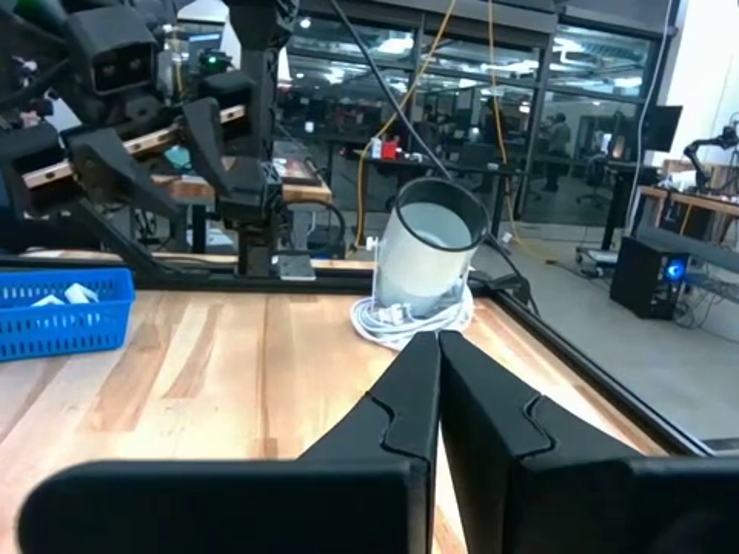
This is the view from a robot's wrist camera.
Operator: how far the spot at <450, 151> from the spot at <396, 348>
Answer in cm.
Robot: around 465.2 cm
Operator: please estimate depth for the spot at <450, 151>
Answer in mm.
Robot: around 4976 mm
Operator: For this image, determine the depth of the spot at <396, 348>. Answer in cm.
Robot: around 59.2 cm
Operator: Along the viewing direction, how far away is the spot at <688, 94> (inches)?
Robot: around 158.9 in
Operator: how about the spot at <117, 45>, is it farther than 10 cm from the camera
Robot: yes
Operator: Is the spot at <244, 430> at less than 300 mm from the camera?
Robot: no
